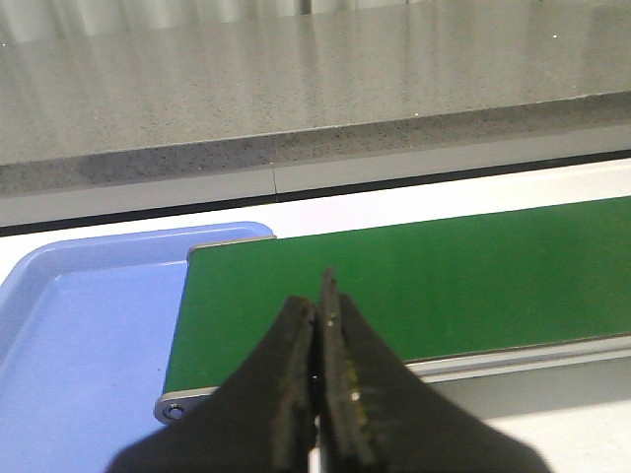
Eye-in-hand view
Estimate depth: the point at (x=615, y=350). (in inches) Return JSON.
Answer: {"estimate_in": 12.6}
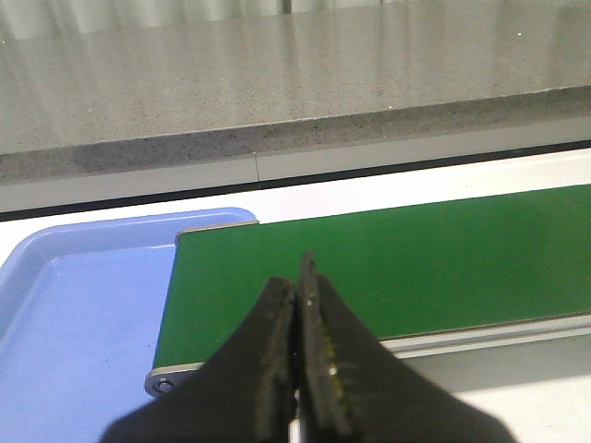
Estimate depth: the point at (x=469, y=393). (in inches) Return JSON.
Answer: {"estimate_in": 13.7}
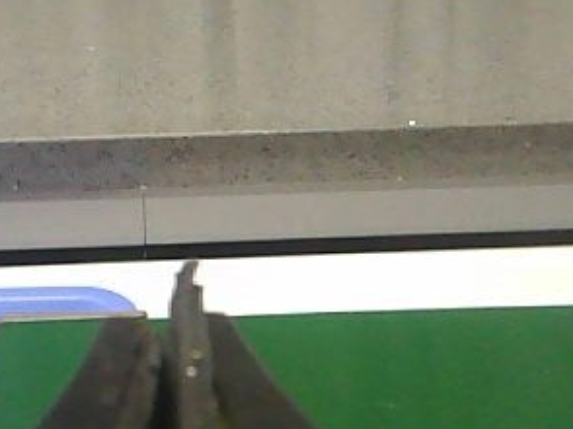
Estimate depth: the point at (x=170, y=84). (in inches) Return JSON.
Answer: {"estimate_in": 27.7}
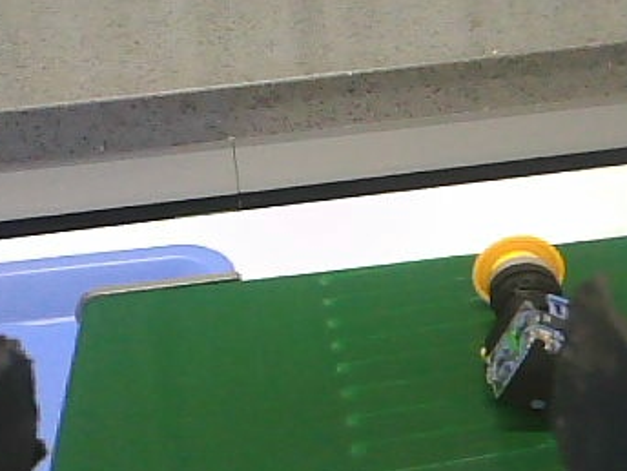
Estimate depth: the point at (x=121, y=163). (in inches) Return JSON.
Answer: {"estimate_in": 23.6}
